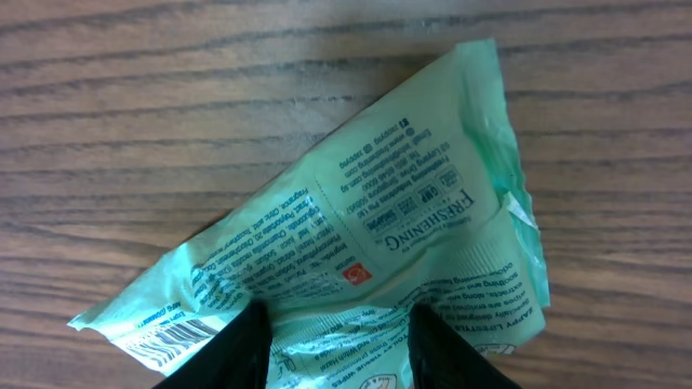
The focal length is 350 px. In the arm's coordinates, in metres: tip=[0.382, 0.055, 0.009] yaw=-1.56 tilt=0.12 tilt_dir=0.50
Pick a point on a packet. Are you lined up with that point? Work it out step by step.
Packet: at (387, 227)
Going straight down, the gripper lands at: (343, 305)
Error right in the image ≈ 0.012 m
Error up in the image ≈ 0.025 m
Image right, in the arm's axes = (cos(yaw), sin(yaw)) = (cos(-1.56), sin(-1.56)) = (0.011, -1.000)
Image up, in the arm's axes = (-sin(yaw), cos(yaw)) = (1.000, 0.011)
Move = error right × image right + error up × image up = 0.012 × (0.011, -1.000) + 0.025 × (1.000, 0.011) = (0.025, -0.012) m
Goal = tip + move = (0.382, 0.055) + (0.025, -0.012) = (0.407, 0.043) m
Length of the move = √(0.025² + (-0.012)²) = 0.028 m
Lined up (within 0.02 m)? 0.028 ≥ 0.02, so no
